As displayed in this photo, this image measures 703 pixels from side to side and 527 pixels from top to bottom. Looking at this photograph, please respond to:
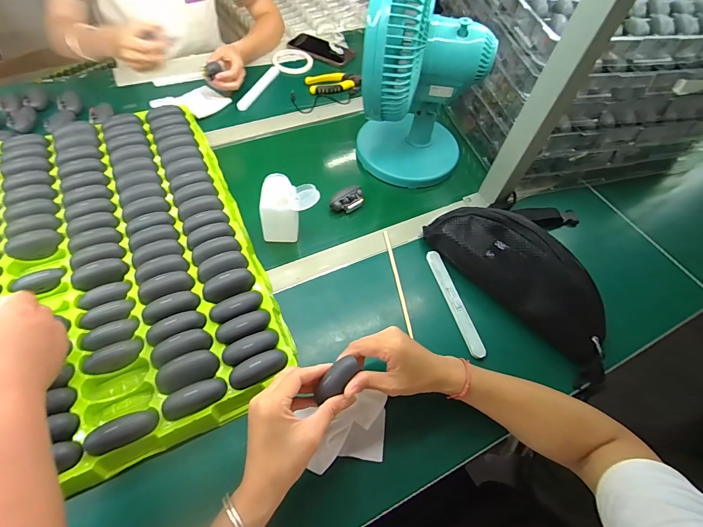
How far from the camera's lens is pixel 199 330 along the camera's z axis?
441 mm

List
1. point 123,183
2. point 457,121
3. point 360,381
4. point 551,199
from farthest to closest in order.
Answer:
point 457,121 > point 551,199 > point 123,183 > point 360,381

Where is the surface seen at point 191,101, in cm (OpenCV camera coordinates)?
(-32.9, -33.3, 72.7)

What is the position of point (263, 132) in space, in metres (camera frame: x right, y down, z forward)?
(-0.174, -0.258, 0.693)

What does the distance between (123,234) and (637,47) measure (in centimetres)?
81.1

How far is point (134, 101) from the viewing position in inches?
29.38

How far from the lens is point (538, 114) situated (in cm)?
48.9

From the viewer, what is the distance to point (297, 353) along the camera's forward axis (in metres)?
0.467

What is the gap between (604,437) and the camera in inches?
14.75

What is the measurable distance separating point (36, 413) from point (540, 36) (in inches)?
30.60

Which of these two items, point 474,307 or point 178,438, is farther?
point 474,307

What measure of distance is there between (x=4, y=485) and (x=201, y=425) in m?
0.164

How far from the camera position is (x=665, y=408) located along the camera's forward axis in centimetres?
129.3

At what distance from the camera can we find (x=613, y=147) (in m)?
0.636

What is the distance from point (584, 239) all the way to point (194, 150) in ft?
2.614

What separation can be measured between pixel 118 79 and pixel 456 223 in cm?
78.3

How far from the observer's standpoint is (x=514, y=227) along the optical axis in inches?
19.47

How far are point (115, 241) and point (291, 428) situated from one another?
1.266ft

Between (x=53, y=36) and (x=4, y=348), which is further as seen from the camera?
(x=53, y=36)

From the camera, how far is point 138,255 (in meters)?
0.496

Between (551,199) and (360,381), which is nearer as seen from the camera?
(360,381)

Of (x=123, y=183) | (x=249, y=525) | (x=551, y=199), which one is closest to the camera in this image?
(x=249, y=525)

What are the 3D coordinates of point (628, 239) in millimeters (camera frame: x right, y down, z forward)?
(507, -43, 646)
